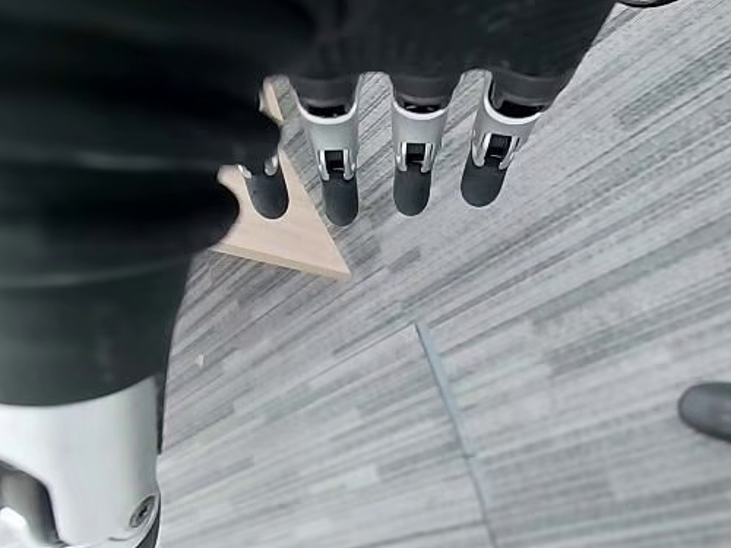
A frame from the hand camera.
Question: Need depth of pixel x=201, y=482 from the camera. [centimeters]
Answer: 95.4 centimeters.

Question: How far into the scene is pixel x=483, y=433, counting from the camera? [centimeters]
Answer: 62.0 centimeters.

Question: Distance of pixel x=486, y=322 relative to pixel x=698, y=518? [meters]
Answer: 0.300 meters.

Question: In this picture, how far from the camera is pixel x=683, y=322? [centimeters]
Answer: 51.8 centimeters.

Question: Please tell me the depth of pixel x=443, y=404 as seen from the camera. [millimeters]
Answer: 656 millimeters.

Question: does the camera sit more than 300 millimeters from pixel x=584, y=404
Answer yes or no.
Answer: Yes.

